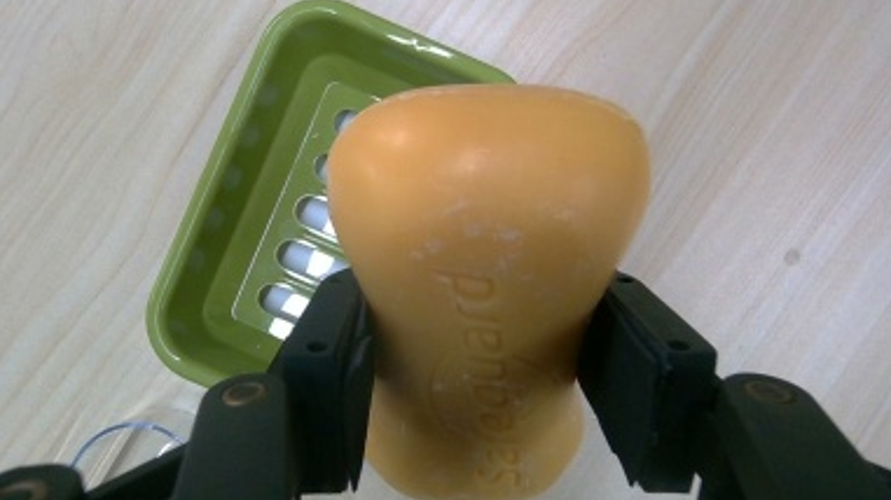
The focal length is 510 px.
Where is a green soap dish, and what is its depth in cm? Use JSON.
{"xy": [253, 255], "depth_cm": 18.1}
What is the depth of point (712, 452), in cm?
6.9
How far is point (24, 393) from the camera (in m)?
0.190
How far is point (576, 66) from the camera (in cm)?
19.5
